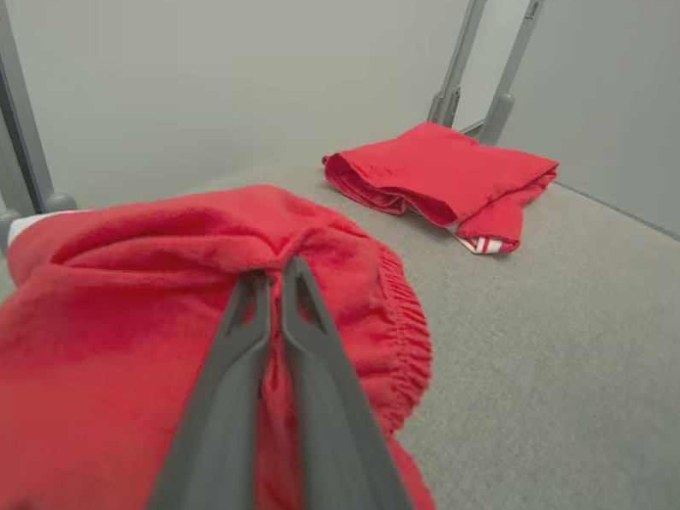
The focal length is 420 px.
(1) How far is the spot at (x=448, y=81) from where the picture was taken, in millimeters?
Solution: 1068
(2) Pick the farther one: the spot at (x=150, y=36) or the spot at (x=442, y=444).
Solution: spot at (x=150, y=36)
(3) what depth is the spot at (x=568, y=354) at
In millimeters, please.
Solution: 288
(4) Which has the larger distance to the camera, the spot at (x=562, y=446) or the spot at (x=537, y=105)?
Solution: spot at (x=537, y=105)
(5) How far away does the spot at (x=556, y=33) sit from the point where this was shot, in millimeters?
Solution: 817
